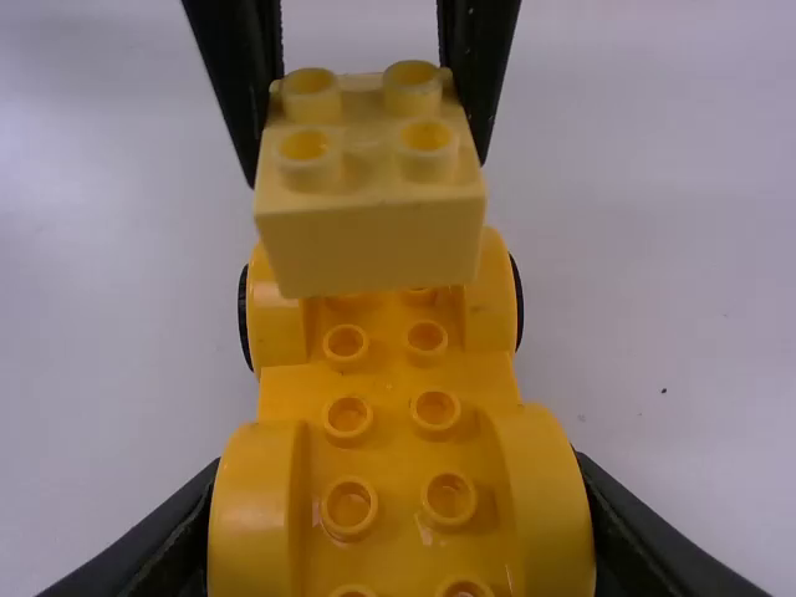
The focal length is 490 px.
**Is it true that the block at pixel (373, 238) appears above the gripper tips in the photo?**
yes

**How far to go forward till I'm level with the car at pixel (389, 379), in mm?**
11 millimetres

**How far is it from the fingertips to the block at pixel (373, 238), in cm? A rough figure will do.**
5 centimetres

